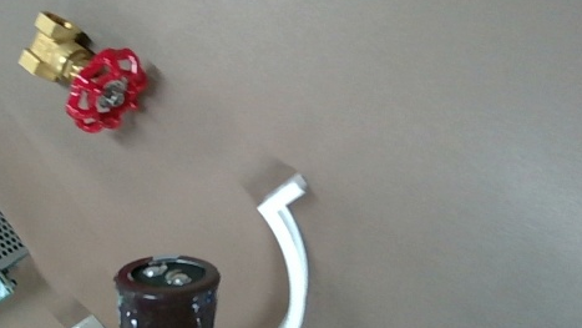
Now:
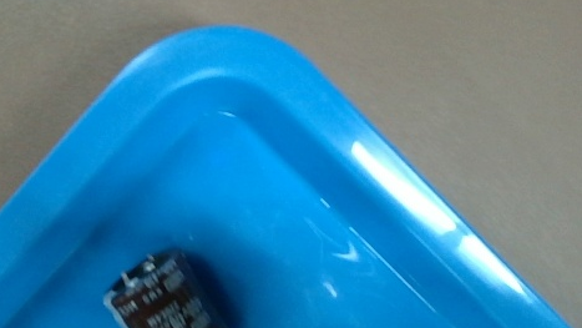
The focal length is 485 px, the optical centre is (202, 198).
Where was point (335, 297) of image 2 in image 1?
out of view
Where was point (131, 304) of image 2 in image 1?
out of view
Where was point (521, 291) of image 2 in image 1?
out of view
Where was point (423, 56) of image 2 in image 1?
out of view
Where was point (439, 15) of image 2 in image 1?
out of view
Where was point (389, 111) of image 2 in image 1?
out of view
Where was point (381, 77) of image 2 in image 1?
out of view
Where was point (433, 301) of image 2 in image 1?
out of view
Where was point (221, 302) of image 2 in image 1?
out of view
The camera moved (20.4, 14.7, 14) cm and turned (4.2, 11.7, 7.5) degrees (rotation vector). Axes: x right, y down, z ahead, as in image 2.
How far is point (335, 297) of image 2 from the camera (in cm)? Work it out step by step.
Same point in image 1: out of view, so can't triangulate
Depth by eye ≈ 17.5 cm
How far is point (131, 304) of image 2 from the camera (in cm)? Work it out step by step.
Same point in image 1: out of view, so can't triangulate
Depth by eye ≈ 14.8 cm
